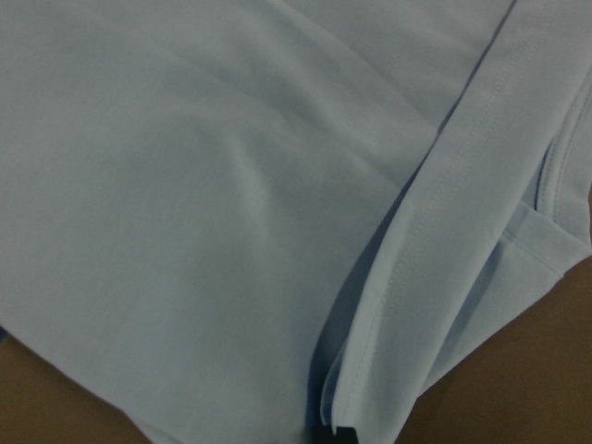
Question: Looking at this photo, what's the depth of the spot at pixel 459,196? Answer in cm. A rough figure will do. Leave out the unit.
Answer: 19

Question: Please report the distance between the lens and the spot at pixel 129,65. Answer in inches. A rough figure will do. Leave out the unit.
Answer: 8

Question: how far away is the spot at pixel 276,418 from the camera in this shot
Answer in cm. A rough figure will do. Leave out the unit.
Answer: 17

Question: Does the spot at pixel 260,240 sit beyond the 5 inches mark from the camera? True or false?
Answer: True

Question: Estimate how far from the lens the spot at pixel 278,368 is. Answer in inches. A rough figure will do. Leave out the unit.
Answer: 7

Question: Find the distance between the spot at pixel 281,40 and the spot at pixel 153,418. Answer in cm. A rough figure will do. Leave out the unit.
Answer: 18

